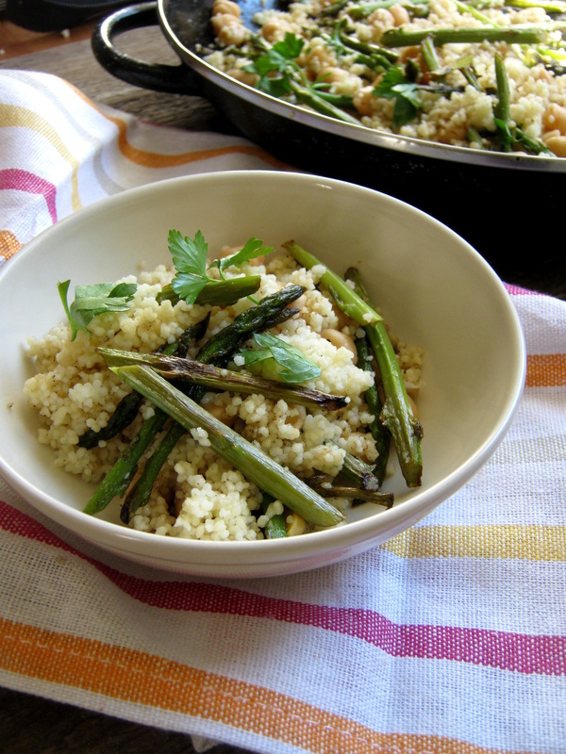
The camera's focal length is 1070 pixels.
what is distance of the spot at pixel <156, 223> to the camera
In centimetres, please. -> About 39.7 centimetres.
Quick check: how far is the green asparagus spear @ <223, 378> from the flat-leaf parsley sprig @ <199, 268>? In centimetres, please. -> About 4.3 centimetres.
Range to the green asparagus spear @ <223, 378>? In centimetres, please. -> About 33.3 centimetres.
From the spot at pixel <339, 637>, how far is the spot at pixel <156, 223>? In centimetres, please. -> About 16.6 centimetres.
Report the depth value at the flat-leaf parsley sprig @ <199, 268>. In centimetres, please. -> About 35.5 centimetres.
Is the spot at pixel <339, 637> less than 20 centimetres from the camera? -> No.
